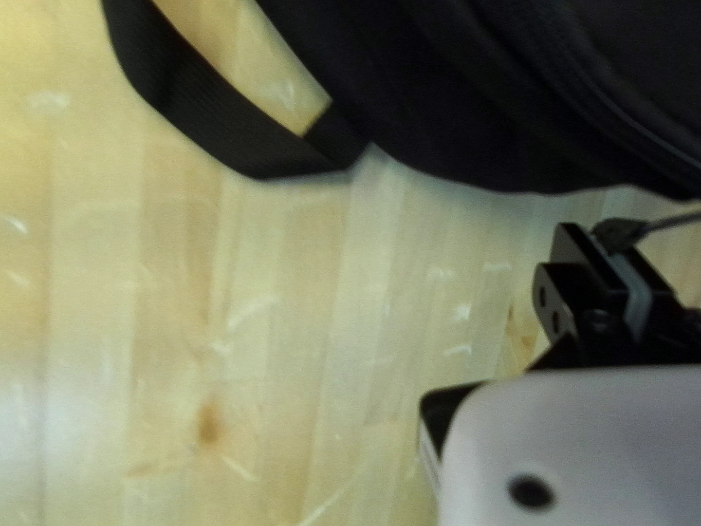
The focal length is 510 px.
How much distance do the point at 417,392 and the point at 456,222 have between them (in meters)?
0.096

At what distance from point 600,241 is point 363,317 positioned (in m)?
0.135

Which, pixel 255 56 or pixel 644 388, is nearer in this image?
pixel 644 388

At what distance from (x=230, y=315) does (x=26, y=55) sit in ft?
0.379

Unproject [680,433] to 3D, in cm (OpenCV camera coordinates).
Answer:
(4.5, 2.3, 6.7)

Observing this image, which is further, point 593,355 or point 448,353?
point 448,353

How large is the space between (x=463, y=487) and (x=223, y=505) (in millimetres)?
215

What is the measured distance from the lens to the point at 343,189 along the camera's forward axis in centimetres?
22.7

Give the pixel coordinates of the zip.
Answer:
(642, 141)

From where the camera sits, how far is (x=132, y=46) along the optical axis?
0.587 ft

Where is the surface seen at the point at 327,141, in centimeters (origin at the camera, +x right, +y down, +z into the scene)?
(-0.9, -5.1, 21.7)

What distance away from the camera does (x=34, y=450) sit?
0.206m

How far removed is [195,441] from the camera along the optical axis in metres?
0.233

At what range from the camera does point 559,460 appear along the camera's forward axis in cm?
6.6

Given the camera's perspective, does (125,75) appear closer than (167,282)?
Yes

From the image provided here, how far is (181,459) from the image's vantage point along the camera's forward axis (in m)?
0.233

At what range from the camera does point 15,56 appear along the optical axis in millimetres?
168

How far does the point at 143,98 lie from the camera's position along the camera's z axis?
0.609ft
